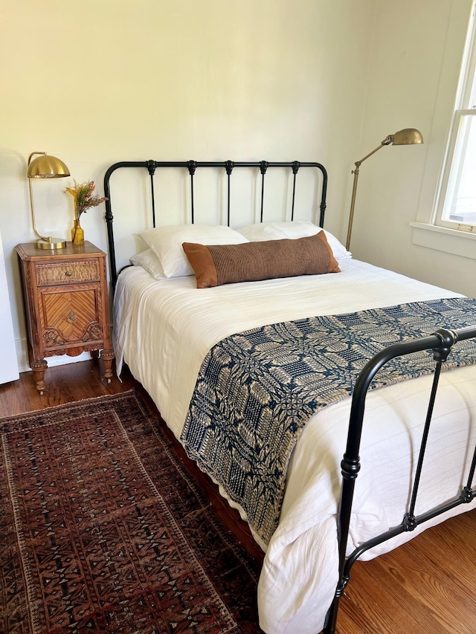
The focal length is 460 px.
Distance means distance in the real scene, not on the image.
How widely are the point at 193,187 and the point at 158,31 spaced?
86 cm

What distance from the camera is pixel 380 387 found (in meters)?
1.35

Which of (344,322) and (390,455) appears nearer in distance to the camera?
(390,455)

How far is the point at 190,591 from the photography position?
1386mm

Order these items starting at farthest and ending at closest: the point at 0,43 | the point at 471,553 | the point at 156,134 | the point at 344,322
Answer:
the point at 156,134
the point at 0,43
the point at 344,322
the point at 471,553

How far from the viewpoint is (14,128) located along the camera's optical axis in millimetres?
2371

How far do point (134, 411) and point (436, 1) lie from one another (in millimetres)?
2924

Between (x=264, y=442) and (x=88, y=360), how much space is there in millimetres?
1816

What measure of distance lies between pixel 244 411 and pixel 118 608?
66 cm

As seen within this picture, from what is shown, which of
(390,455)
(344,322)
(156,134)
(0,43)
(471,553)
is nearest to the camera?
(390,455)

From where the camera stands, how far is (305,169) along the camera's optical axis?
129 inches

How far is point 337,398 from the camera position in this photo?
4.25 ft

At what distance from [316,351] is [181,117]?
1857 millimetres

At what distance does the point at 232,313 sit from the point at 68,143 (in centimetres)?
141

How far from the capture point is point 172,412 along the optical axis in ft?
6.51

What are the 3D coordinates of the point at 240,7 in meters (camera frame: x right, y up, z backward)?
(0.02, 1.83, -2.74)

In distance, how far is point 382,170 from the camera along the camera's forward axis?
10.7 ft

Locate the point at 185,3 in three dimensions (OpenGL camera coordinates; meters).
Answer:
(-0.29, 1.75, -2.59)

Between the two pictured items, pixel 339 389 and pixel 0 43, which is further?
pixel 0 43

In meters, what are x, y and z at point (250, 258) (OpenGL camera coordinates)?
(0.06, 0.31, -2.44)

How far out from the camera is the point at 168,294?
2248mm

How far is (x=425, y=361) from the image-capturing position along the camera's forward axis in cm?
151

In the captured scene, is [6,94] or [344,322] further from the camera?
[6,94]
